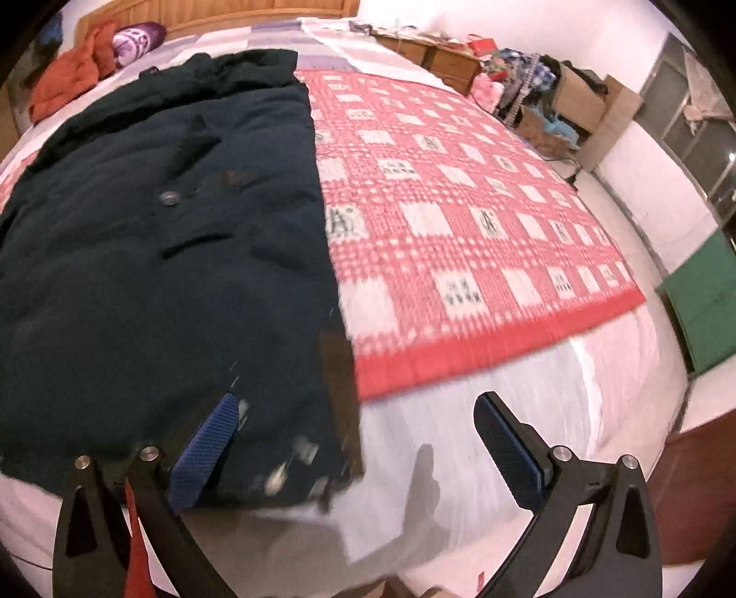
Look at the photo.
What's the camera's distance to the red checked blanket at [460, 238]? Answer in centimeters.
It's 24.6 centimeters away.
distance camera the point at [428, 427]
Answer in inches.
Maybe 6.3 inches.
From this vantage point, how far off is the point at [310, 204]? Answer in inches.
Around 7.6 inches.
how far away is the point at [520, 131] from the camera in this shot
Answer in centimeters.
The camera is 174.3 centimeters from the point at [520, 131].
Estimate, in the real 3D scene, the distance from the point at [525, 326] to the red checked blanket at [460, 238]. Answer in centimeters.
Best guess: 9.9 centimeters.
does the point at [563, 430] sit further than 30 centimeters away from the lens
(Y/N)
N
